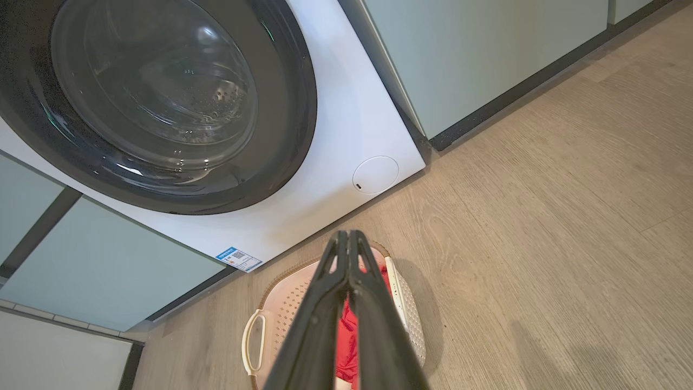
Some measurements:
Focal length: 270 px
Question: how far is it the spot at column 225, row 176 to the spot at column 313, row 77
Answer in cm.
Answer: Around 27.0 cm.

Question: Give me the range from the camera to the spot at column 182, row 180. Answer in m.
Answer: Roughly 0.540 m from the viewpoint.

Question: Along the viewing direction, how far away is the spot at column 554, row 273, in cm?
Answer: About 41.3 cm.

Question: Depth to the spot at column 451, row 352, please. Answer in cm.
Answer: Roughly 43.2 cm.

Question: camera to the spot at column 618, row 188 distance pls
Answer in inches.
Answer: Approximately 16.8 in.

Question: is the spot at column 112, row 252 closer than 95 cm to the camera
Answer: Yes.

